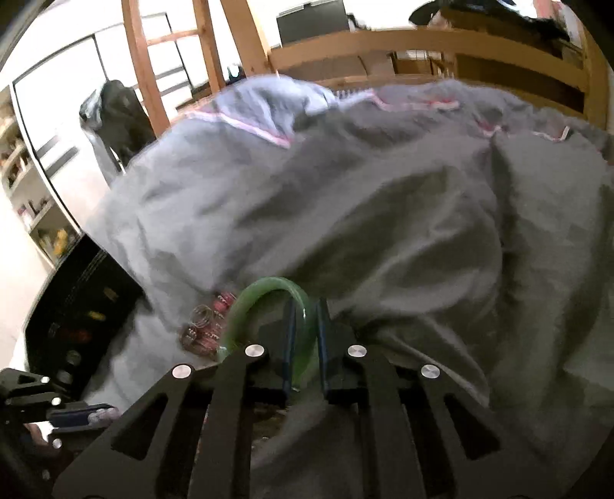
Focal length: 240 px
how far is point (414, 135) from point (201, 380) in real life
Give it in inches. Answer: ~10.2 inches
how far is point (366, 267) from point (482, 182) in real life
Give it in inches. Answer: ~3.9 inches
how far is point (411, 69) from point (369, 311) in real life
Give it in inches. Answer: ~65.0 inches
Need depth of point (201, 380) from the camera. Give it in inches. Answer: ~2.6 inches
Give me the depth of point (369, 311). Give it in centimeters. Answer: ~10.7 centimeters
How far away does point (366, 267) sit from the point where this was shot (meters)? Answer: ~0.133 meters
